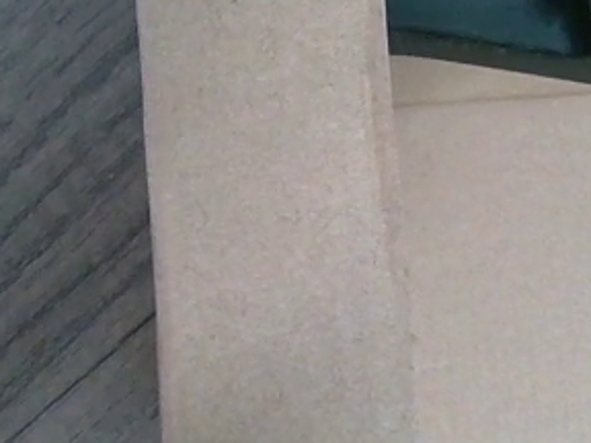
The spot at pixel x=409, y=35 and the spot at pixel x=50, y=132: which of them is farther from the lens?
spot at pixel x=50, y=132
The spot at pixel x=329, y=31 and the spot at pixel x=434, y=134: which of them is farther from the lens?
spot at pixel x=434, y=134
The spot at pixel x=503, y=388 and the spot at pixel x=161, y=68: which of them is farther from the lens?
spot at pixel x=503, y=388
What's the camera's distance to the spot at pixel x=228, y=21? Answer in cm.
9.1
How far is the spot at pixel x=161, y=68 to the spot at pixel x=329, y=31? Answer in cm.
1.9
